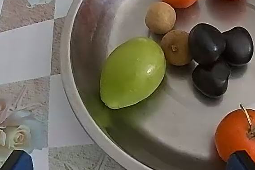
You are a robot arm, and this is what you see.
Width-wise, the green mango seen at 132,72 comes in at 55 millimetres.
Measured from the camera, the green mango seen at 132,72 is 181 millimetres away.
